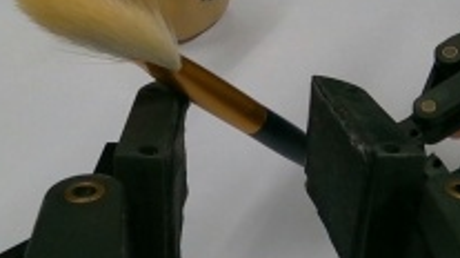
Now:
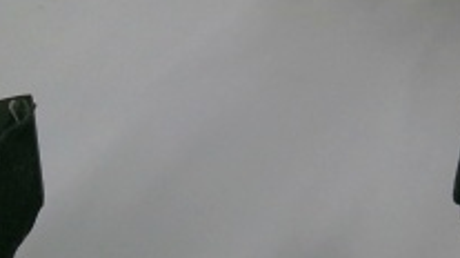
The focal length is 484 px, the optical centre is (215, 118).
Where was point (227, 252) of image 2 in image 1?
out of view
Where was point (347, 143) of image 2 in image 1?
out of view
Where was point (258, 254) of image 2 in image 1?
out of view
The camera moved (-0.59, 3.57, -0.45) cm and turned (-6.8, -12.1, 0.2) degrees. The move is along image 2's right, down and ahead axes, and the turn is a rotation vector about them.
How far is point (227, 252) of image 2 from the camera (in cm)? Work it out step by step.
Same point in image 1: out of view, so can't triangulate
Estimated depth ≈ 16.8 cm
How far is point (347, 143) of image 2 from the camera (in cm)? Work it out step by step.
Same point in image 1: out of view, so can't triangulate
Estimated depth ≈ 19.7 cm
